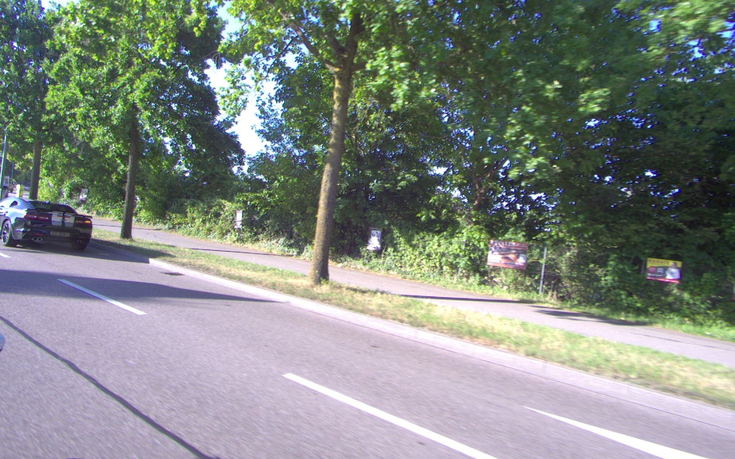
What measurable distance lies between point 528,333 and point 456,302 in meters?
2.99

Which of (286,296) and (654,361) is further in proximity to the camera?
(286,296)

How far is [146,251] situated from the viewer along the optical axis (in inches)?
505

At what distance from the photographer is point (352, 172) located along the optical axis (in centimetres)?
1502

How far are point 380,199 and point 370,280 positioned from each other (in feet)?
13.5

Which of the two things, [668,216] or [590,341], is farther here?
[668,216]

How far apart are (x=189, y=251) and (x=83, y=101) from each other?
234 inches

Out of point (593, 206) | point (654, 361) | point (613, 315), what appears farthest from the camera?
point (593, 206)

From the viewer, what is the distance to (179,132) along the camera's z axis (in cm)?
1366

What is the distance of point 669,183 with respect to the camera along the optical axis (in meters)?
12.0

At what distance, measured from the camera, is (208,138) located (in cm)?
1405

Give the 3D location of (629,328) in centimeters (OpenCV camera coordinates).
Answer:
(621, 227, 915)

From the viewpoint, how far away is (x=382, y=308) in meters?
7.72

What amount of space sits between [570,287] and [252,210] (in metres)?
14.0

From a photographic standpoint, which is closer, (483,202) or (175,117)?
(175,117)

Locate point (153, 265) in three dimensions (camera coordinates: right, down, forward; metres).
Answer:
(-6.07, 0.98, 11.03)

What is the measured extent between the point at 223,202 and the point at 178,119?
6.94 m

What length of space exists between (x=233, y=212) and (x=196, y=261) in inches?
315

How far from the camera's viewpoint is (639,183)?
1190 cm

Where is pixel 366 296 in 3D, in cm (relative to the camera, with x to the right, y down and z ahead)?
(-2, 159, 944)

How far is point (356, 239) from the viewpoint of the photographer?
16.7 meters

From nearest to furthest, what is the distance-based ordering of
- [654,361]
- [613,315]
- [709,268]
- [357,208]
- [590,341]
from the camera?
[654,361]
[590,341]
[613,315]
[709,268]
[357,208]

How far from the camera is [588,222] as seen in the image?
39.2 ft
